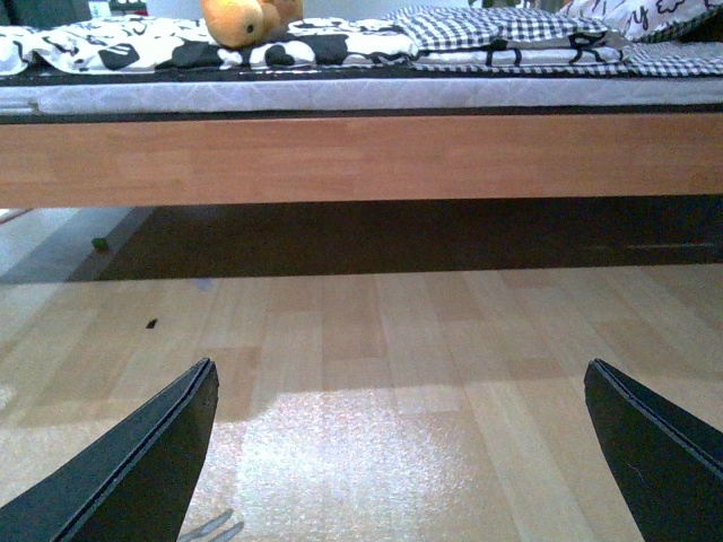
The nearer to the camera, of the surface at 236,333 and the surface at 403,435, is the surface at 403,435.
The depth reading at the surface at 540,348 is 37.1 inches.
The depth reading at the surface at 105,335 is 38.6 inches.
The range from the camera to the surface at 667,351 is 36.3 inches.
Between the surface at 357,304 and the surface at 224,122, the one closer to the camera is the surface at 224,122.
